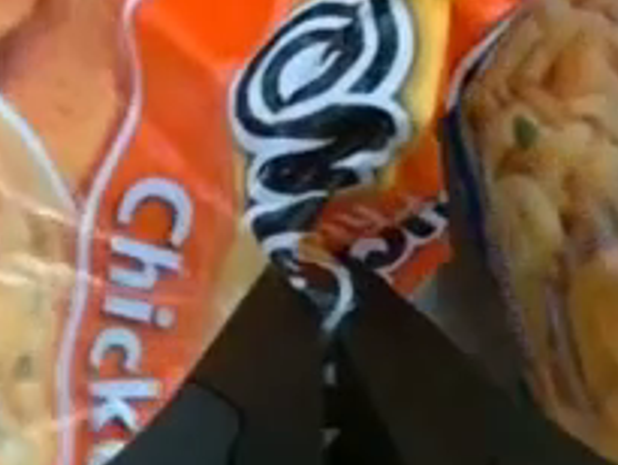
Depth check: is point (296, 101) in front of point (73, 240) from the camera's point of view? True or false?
True
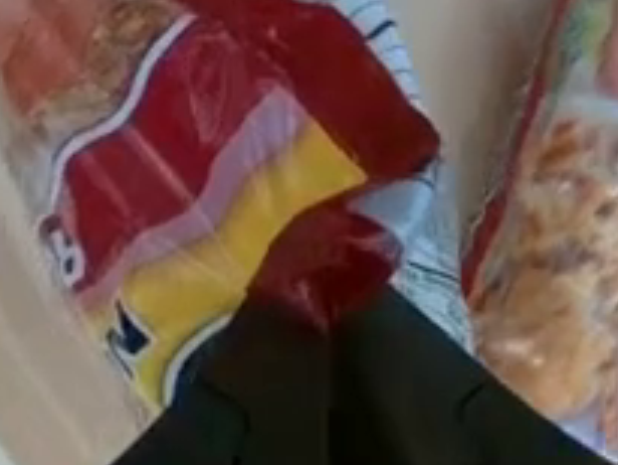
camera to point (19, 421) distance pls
~278 mm
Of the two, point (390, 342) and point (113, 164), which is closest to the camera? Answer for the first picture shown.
Point (390, 342)
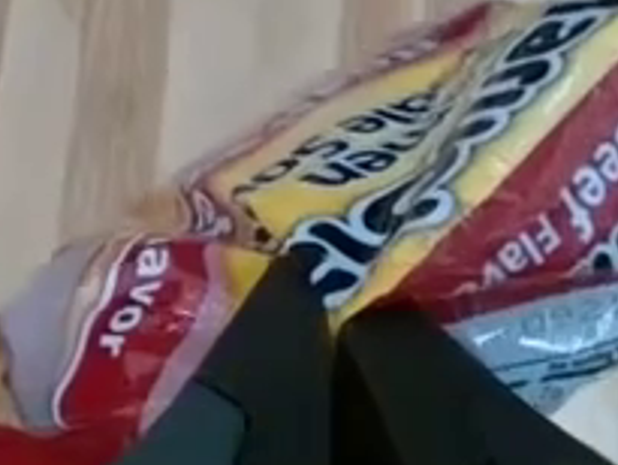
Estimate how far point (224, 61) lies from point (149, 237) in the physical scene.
~388 mm
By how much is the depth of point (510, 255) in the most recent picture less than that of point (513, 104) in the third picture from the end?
24 mm
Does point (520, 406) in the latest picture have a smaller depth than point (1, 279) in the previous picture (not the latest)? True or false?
True
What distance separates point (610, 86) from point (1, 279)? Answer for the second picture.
~159 mm
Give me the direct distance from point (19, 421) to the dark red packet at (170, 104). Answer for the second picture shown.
~194 mm
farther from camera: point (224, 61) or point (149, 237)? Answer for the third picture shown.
Point (224, 61)
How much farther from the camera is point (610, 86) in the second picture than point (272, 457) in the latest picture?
156 mm
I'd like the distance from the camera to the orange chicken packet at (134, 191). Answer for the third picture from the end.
~117 mm
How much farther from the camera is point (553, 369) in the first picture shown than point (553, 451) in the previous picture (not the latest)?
54 mm
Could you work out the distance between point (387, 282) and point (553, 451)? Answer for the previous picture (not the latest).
~30 mm
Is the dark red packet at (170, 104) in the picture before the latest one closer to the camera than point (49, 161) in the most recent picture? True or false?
True
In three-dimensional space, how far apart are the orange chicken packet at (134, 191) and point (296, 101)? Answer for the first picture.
~29 mm
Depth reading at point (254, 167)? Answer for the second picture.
~104 mm
